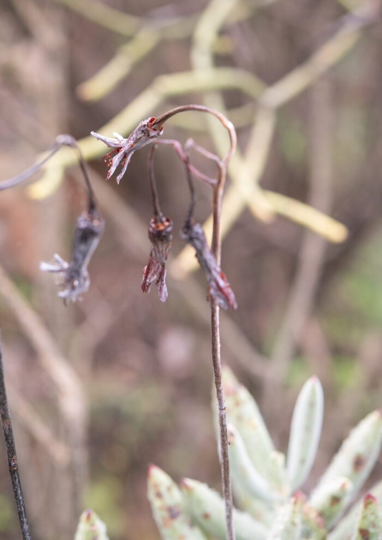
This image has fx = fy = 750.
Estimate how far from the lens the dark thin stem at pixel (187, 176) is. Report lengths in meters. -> Maybe 0.174 metres.
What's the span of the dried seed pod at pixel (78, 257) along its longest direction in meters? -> Estimated 0.024 metres.
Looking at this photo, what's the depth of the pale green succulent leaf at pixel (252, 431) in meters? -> Close to 0.246 metres.
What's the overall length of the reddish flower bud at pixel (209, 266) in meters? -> Estimated 0.022 metres.
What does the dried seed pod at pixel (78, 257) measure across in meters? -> The dried seed pod at pixel (78, 257): about 0.009 metres.
